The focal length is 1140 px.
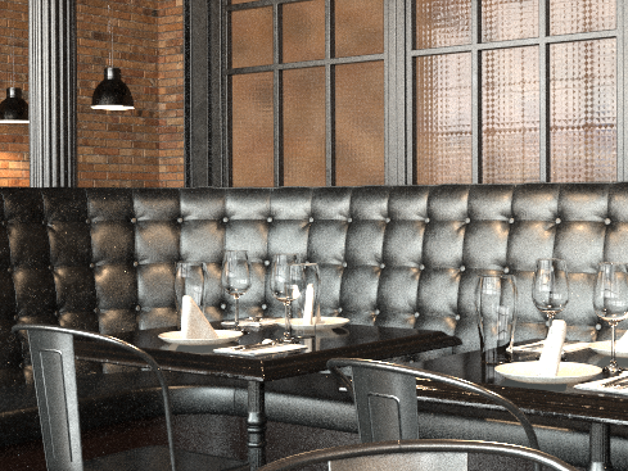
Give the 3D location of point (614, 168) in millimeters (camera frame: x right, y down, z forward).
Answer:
(1116, -248, 4158)

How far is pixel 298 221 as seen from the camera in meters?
4.52

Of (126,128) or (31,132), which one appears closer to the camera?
(31,132)

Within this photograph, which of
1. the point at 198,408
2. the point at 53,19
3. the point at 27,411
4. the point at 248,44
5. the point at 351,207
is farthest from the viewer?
the point at 248,44

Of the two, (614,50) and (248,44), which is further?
(248,44)

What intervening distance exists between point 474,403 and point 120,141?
835 centimetres

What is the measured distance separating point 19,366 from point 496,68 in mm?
2126

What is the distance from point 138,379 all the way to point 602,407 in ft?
7.58

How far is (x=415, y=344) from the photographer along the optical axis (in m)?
3.24

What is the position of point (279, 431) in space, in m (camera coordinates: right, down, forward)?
(-0.12, 0.67, 3.91)

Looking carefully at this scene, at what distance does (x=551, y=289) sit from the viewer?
2.70m

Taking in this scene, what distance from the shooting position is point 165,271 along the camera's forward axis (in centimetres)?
455

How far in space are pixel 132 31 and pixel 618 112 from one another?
704cm

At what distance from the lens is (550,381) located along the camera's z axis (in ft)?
7.73

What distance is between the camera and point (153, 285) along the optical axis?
4531 millimetres

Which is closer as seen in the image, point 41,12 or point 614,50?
point 614,50

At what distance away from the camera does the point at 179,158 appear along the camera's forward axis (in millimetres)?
10538

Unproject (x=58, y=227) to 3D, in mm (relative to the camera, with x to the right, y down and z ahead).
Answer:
(-964, -30, 4400)

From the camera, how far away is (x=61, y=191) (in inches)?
175

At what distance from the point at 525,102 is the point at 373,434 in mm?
2569

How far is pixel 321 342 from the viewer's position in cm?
316

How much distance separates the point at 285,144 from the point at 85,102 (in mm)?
5233

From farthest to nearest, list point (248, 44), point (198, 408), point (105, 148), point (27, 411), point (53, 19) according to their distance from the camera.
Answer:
point (105, 148), point (248, 44), point (53, 19), point (198, 408), point (27, 411)
